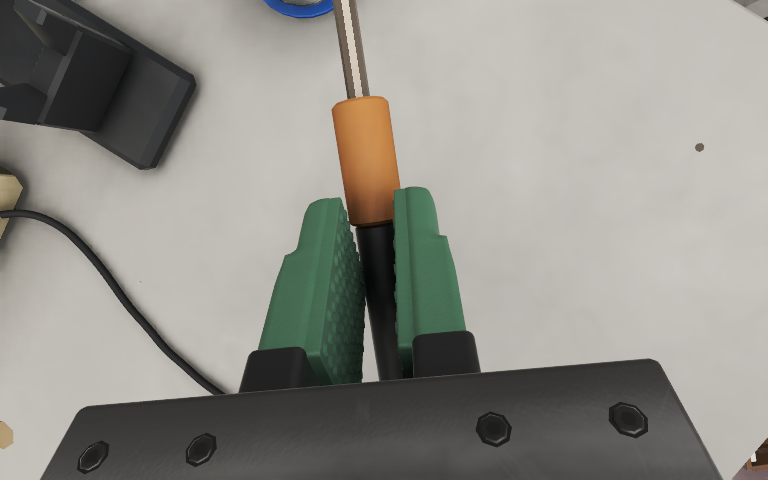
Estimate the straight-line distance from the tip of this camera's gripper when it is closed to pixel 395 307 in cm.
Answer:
2.2

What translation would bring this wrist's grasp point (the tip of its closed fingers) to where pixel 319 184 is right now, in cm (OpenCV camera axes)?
(-3.4, -3.1, 10.5)

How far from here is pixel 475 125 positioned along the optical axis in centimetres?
22.4

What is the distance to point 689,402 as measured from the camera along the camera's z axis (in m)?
0.232

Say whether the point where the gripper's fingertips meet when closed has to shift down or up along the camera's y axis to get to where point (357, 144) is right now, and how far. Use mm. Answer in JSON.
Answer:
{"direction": "up", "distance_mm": 29}

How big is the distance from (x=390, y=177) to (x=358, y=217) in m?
0.016

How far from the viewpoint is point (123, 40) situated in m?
0.223

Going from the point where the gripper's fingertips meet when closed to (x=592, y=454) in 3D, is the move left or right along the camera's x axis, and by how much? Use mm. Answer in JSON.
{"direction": "right", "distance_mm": 29}

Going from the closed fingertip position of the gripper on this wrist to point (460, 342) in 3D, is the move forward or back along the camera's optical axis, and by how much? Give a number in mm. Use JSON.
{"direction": "back", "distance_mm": 56}

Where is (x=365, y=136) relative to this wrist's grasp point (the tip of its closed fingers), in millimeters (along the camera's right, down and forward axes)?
(-4, -31, -7)

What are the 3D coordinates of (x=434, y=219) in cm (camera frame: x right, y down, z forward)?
(1.3, -0.5, 10.6)

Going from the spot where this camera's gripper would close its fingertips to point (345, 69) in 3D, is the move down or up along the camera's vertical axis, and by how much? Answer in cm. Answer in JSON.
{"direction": "up", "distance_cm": 5.2}

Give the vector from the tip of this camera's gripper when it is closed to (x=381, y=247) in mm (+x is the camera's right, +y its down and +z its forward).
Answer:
(1, 2, -1)

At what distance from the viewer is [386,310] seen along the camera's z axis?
13.3 centimetres

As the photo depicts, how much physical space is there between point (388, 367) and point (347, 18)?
10.8 cm

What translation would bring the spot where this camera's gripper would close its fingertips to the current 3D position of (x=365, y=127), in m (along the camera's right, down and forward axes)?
(-0.004, -0.033, -0.007)

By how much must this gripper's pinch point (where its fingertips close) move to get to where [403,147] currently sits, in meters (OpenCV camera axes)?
(0.012, -0.051, 0.098)

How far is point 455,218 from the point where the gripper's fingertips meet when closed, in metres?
0.109

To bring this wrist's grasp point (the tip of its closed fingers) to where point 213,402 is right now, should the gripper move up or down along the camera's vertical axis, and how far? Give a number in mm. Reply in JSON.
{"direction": "down", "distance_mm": 26}
